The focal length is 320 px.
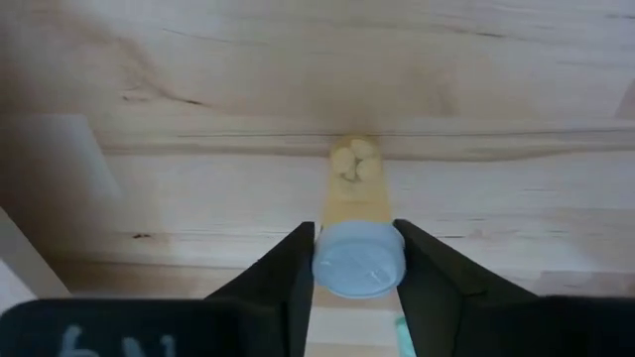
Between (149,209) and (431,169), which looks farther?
(149,209)

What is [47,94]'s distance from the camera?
0.132 m

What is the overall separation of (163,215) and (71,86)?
0.072m

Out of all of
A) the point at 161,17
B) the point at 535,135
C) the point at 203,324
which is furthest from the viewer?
the point at 535,135

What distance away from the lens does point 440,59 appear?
0.117 metres

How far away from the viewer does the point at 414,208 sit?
159mm

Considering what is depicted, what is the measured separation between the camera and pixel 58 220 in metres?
0.177

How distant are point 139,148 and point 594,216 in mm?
219

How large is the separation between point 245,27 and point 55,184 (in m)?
0.131

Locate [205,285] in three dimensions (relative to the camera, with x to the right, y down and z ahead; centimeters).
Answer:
(-7.4, 6.7, 20.3)

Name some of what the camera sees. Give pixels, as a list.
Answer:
- yellow bottle (354, 214)

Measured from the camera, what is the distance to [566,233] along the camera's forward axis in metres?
0.164

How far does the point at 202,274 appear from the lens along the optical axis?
19.7 cm

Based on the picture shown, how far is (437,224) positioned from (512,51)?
8.6 cm

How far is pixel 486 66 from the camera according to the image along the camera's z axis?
0.386ft

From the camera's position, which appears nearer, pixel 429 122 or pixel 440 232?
pixel 429 122

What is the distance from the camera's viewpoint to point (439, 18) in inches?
4.30

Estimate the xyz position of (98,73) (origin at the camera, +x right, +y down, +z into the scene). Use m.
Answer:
(-0.088, -0.041, 0.126)
